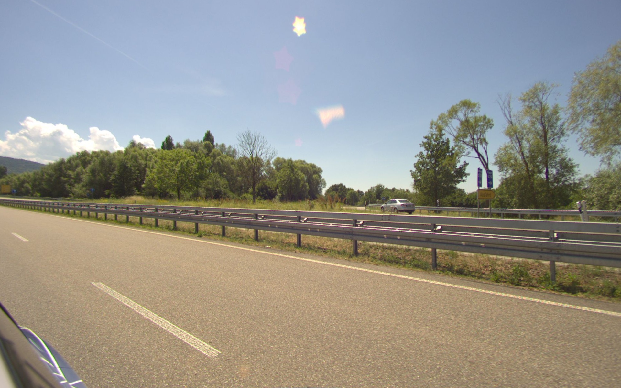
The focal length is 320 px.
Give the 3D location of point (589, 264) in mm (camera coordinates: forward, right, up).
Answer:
(5768, 5069, -1235)

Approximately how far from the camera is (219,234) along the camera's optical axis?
39.8ft

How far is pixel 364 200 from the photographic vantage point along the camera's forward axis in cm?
2846

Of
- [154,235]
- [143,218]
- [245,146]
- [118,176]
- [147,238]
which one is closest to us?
[147,238]

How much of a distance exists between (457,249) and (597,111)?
1914 centimetres

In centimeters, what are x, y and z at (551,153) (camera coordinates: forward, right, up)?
(2463, 1881, 296)

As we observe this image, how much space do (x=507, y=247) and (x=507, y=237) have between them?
6.9 inches

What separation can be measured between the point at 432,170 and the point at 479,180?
60.4 ft

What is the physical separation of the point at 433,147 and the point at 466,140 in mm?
4163

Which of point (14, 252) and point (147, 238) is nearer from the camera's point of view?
point (14, 252)

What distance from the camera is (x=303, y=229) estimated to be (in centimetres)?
884

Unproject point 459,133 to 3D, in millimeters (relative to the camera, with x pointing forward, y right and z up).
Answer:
(31292, 14902, 5615)

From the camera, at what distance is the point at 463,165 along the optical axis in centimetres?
3242

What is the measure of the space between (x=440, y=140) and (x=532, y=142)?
8.88 metres

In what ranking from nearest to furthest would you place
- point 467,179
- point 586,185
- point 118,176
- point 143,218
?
point 143,218, point 586,185, point 467,179, point 118,176

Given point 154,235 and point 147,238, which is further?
point 154,235

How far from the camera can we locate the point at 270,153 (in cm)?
4093

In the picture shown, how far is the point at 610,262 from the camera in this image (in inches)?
185

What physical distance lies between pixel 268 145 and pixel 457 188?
2265cm

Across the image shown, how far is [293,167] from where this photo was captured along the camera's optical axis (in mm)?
63874

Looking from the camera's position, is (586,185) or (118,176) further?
(118,176)

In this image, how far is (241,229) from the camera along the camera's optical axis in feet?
41.3

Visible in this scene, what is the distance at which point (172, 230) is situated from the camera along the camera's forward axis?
1367 centimetres
